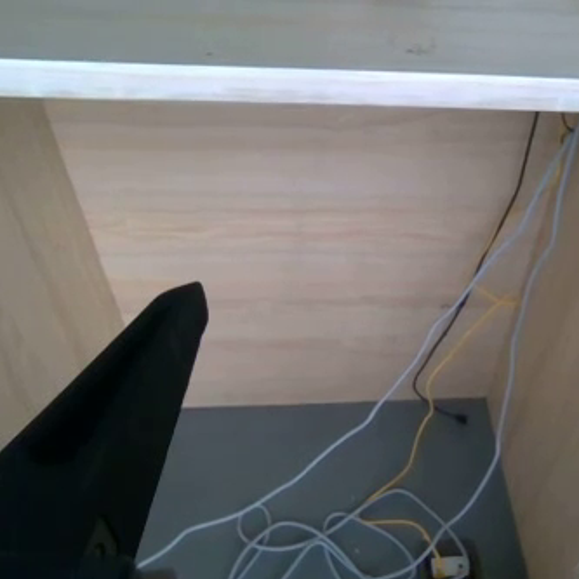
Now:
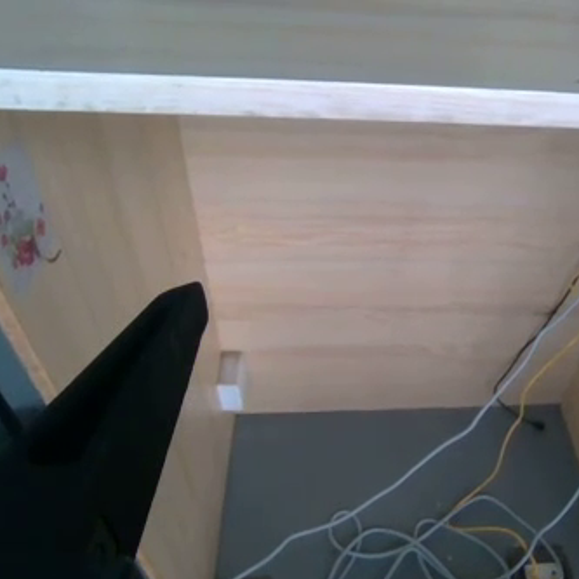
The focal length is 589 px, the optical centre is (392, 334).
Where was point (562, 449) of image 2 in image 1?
[482, 443]
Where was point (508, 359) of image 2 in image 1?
[424, 352]
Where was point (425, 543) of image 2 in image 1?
[332, 536]
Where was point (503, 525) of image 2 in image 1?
[410, 518]
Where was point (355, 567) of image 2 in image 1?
[259, 560]
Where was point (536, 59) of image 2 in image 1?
[155, 27]
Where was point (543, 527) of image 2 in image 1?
[450, 520]
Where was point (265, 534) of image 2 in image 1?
[172, 525]
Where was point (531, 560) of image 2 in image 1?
[434, 553]
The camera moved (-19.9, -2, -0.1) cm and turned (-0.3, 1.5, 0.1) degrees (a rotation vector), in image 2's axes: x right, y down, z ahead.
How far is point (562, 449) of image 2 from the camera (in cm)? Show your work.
In image 1: (482, 443)
Lens distortion: small
Corrected for the turn = (482, 443) rotated by (0.3, -1.5, -0.1) degrees = (466, 439)
Shift in x = 466 - 562 = -96 px
Pixels from centre = 466 - 392 = 74 px
Depth = (focal length × move right - pixels from centre × move ahead) / shift = (589 × (-19.9) - 74 × (-0.1)) / (-96) = (-11721.1 - (-7.4)) / (-96) = -11713.7 / (-96) = 122.0 cm
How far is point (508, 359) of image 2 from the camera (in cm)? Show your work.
In image 1: (424, 352)
Lens distortion: small
Corrected for the turn = (424, 352) rotated by (0.3, -1.5, -0.1) degrees = (409, 349)
Shift in x = 409 - 508 = -99 px
Pixels from centre = 409 - 392 = 17 px
Depth = (focal length × move right - pixels from centre × move ahead) / shift = (589 × (-19.9) - 17 × (-0.1)) / (-99) = (-11721.1 - (-1.7)) / (-99) = -11719.4 / (-99) = 118.4 cm
